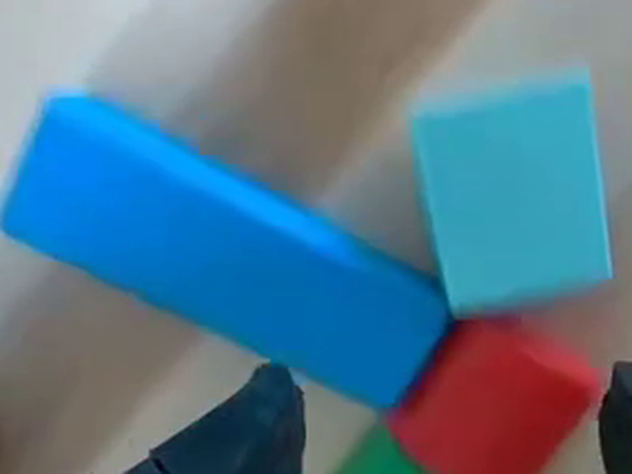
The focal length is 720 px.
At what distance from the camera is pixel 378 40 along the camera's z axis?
127 mm

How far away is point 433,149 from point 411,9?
0.027 m

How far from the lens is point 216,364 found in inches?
5.66

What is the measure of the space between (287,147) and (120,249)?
0.111 ft

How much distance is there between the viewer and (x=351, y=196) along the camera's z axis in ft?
0.441

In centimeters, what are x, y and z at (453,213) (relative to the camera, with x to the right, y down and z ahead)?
(2.3, -0.4, 11.8)

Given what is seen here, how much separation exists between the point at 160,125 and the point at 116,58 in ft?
0.043

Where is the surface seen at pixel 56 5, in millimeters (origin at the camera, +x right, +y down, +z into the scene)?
(-42, -38, 125)

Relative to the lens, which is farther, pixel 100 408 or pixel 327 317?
pixel 100 408

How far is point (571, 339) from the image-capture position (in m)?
0.143

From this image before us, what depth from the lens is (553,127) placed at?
113 mm

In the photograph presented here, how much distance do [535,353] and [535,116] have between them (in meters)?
0.044

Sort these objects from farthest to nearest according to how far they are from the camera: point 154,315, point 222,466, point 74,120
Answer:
point 154,315
point 74,120
point 222,466

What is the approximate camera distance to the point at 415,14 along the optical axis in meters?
0.125

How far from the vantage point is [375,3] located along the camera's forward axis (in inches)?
4.92

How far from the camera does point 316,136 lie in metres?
0.131

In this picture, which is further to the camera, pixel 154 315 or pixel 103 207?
pixel 154 315

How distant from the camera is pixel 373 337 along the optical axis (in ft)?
0.418

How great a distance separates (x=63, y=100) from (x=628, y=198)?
0.103 metres

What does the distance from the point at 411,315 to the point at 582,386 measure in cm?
3.5

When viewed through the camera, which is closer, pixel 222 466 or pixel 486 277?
pixel 222 466

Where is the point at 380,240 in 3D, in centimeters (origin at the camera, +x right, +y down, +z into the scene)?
(1.3, 0.1, 13.7)

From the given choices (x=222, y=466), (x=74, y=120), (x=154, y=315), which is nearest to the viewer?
(x=222, y=466)
